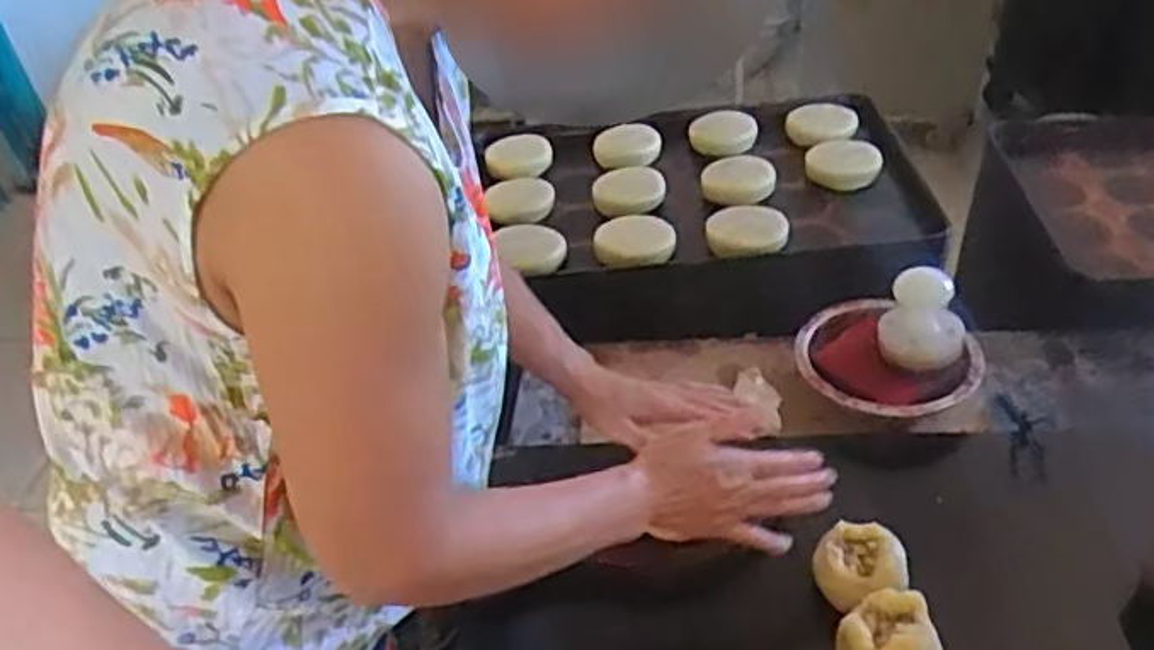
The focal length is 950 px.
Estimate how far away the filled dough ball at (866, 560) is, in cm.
80.4
